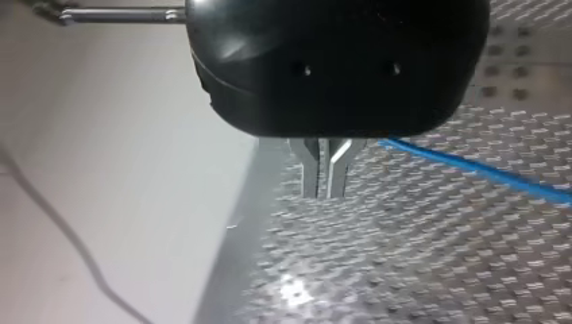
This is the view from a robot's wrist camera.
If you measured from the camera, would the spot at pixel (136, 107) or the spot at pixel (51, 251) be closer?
That's the spot at pixel (51, 251).
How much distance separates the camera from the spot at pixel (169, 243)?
48.2 cm or so.
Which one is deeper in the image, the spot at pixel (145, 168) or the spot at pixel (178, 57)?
the spot at pixel (178, 57)
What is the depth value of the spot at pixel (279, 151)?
I'd estimate 49.1 cm.
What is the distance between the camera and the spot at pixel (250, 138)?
52.0 cm from the camera.
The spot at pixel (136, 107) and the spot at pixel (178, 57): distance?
Best guess: 10.6 cm.
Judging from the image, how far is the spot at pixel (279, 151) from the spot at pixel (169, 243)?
Roughly 16.9 cm.
